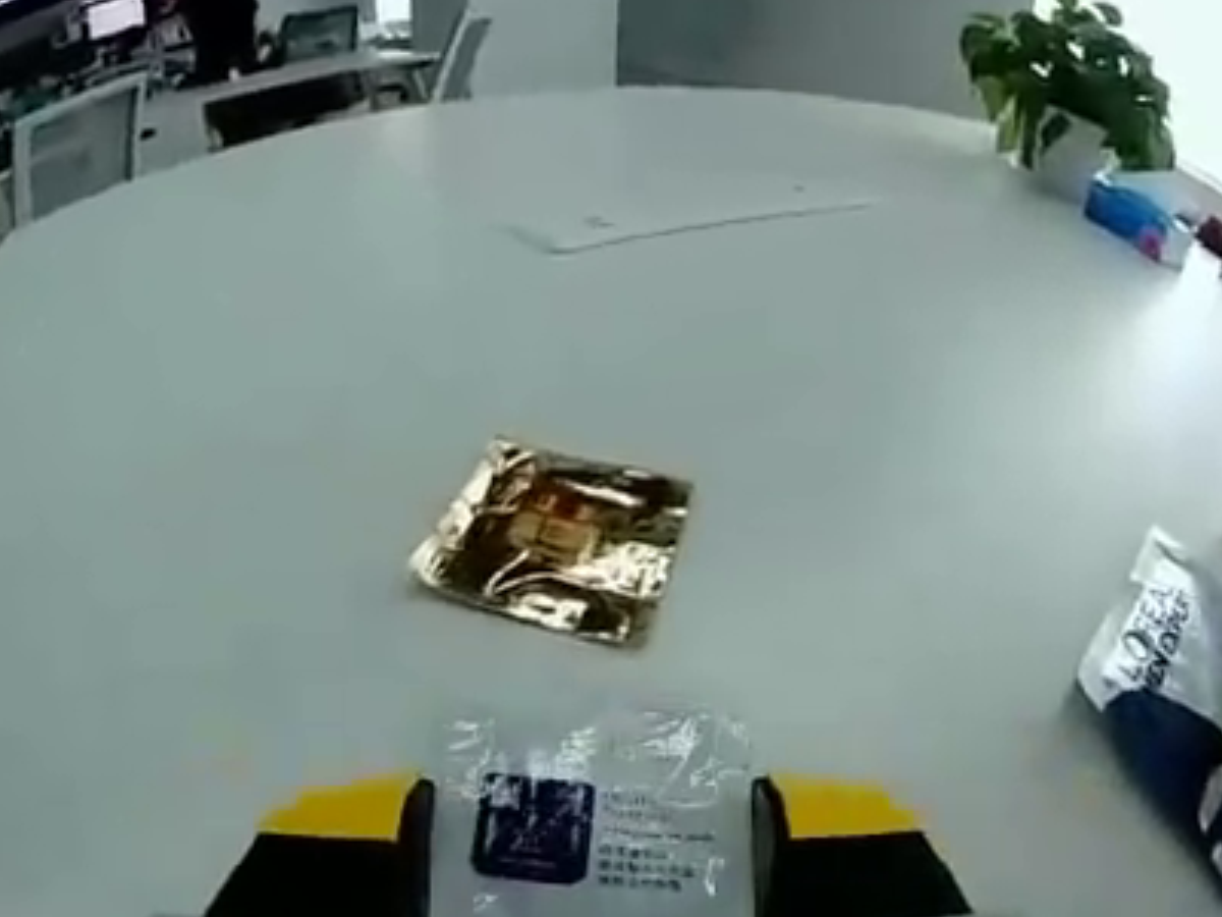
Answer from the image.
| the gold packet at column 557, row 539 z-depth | 17cm |
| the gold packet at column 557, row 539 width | 6cm |
